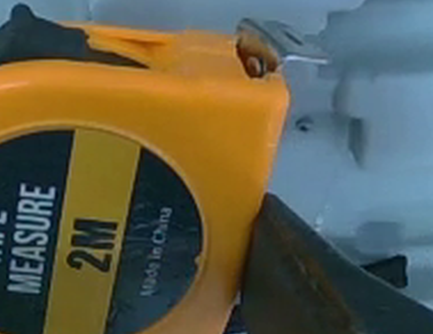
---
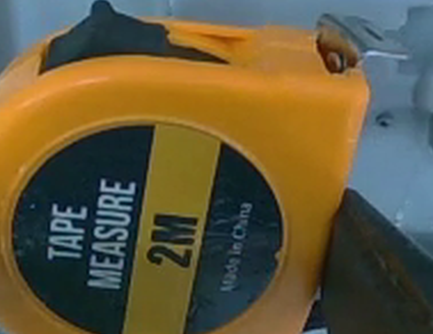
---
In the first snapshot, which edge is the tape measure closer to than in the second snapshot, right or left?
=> left
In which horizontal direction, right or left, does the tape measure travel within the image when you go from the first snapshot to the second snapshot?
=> right
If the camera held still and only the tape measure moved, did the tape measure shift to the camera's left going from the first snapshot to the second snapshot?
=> no
